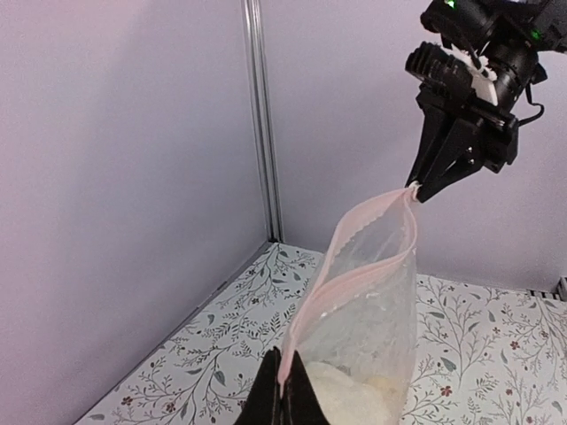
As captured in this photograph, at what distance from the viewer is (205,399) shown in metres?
0.369

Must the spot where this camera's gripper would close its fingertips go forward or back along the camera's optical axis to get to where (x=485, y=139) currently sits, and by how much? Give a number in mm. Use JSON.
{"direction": "forward", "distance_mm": 121}

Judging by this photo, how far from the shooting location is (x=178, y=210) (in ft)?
1.630

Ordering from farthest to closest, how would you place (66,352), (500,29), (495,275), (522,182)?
1. (495,275)
2. (522,182)
3. (66,352)
4. (500,29)

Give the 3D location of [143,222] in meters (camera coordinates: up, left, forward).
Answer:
(-0.022, 0.211, 0.434)

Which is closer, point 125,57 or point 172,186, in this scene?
point 125,57

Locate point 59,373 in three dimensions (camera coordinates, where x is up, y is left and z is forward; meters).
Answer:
(-0.234, 0.314, 0.306)

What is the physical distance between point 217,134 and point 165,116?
133 mm

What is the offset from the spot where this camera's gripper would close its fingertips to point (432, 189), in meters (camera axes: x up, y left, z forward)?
(0.068, -0.130, 0.143)

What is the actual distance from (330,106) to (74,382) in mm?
677

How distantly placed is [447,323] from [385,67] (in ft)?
1.575

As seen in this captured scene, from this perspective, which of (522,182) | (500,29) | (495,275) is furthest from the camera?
(495,275)

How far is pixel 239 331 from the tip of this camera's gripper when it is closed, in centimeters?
43.6

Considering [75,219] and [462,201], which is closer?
[75,219]

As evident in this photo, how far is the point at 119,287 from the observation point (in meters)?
0.402

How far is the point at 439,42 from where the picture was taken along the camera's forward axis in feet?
1.427

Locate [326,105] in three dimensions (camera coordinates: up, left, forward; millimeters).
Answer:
(213, -95, 596)

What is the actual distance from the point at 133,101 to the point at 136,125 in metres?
0.036

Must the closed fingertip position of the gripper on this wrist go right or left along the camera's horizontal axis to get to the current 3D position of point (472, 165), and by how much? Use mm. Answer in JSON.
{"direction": "right", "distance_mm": 174}

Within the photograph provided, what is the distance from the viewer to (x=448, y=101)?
0.734 ft

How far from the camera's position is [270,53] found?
601 mm

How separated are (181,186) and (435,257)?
1.789 feet

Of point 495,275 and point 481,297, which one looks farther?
point 495,275

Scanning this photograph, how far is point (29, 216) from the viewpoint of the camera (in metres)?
0.274

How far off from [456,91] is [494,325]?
0.456 m

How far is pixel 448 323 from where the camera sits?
0.445 meters

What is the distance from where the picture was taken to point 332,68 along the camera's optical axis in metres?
0.556
